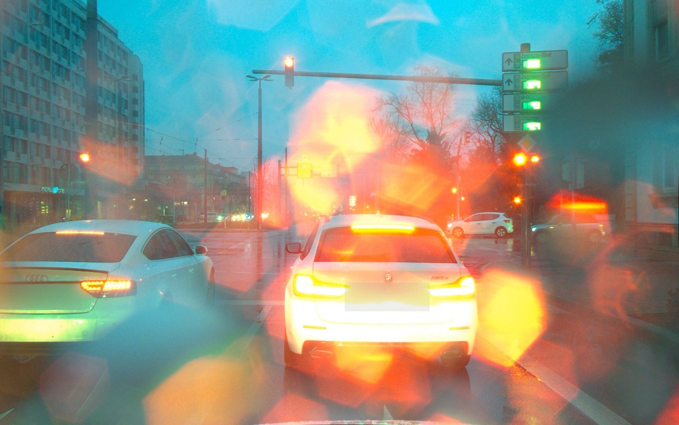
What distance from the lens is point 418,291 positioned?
192 inches

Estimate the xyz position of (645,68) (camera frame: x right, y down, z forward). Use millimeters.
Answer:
(9224, -4089, 17522)

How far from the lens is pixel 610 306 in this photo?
29.7 feet

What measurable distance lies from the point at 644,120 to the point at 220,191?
36.6 meters

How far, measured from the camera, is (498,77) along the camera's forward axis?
53.6 feet

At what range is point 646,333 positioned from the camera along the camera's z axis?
7.53 m

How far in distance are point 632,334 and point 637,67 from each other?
10.1 meters

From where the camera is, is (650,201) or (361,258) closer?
(361,258)

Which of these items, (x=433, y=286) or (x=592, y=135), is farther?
(x=592, y=135)

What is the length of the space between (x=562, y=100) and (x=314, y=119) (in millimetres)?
54046

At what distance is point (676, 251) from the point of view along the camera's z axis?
1608 centimetres

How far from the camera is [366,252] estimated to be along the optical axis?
4934mm

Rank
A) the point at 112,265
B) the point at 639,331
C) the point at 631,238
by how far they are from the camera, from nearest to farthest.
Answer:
the point at 112,265
the point at 639,331
the point at 631,238

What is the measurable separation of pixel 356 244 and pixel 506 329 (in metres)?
1.43

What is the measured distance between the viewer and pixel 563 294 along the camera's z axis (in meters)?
10.4

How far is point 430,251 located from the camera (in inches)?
192

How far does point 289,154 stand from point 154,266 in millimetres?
63845

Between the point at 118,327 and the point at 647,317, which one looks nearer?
the point at 118,327

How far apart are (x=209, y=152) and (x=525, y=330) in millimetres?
41091

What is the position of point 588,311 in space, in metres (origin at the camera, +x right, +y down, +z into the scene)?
(3.90, 1.57, 9.16)

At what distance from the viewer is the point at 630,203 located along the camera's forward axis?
18410 millimetres

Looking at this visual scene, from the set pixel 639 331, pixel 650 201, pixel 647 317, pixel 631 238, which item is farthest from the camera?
pixel 650 201

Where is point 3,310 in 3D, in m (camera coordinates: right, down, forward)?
(-2.96, 0.84, 4.94)
